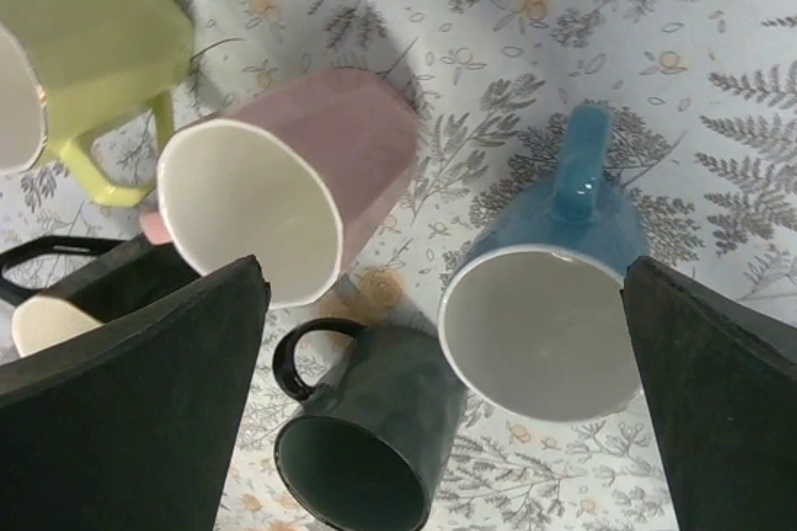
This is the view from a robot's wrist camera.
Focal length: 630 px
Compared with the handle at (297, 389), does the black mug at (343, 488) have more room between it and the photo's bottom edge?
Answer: no
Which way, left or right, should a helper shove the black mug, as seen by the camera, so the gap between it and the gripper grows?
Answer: left
